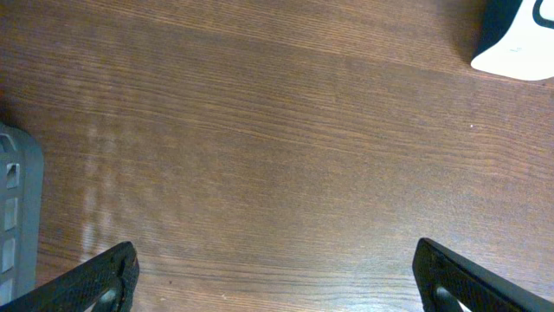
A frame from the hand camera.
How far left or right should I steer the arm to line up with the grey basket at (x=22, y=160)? Left by 9.5 inches.
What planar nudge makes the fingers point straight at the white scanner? Right by 9.2 inches, up by 1.6 inches.
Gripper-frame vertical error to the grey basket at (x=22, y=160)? Down by 1.8 inches.
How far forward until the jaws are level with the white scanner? 8.7 inches.
